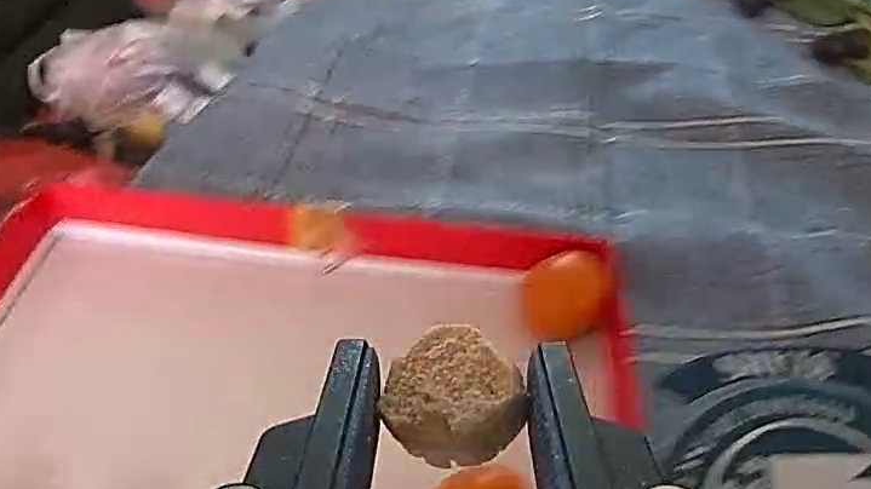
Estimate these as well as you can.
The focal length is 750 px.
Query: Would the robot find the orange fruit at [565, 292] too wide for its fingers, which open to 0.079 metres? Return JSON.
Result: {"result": false}
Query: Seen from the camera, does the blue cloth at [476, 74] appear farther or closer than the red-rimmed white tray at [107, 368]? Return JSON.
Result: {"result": "farther"}
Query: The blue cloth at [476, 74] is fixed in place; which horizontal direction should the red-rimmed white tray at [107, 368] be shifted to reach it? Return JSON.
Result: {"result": "right"}
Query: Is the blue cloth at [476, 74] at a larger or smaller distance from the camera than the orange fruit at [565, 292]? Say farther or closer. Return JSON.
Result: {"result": "farther"}
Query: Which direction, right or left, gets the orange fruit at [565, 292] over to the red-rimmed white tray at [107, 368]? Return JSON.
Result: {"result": "left"}
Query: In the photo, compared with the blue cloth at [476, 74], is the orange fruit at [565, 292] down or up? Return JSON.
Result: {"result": "down"}
